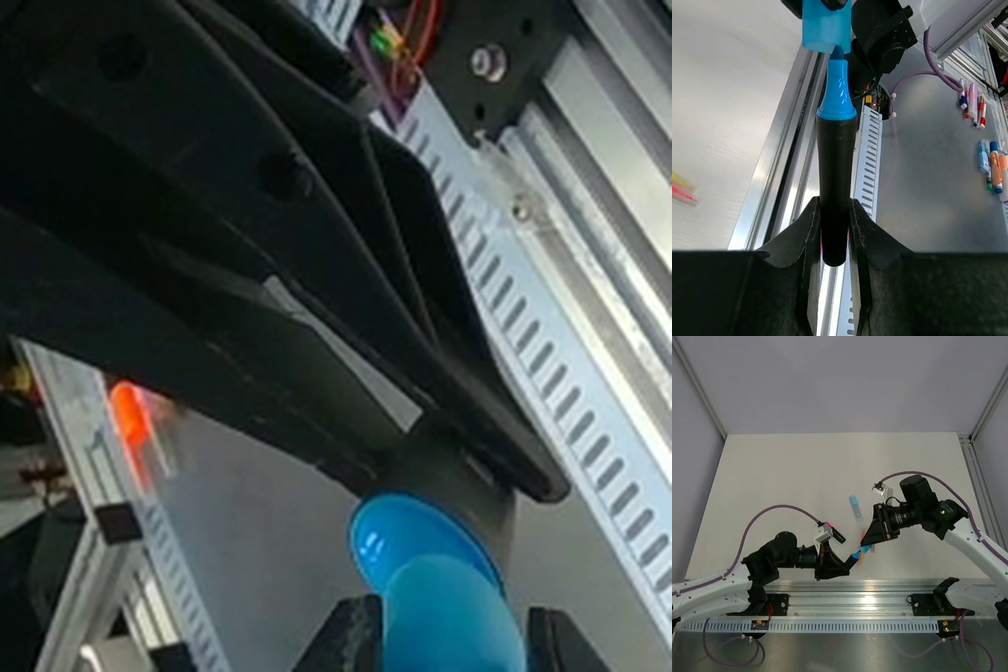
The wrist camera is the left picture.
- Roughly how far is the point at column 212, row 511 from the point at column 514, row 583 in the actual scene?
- roughly 27.3 cm
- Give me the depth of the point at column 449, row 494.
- roughly 20.3 cm
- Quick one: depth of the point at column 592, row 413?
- roughly 45.8 cm
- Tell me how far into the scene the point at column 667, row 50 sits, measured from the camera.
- roughly 42.4 cm
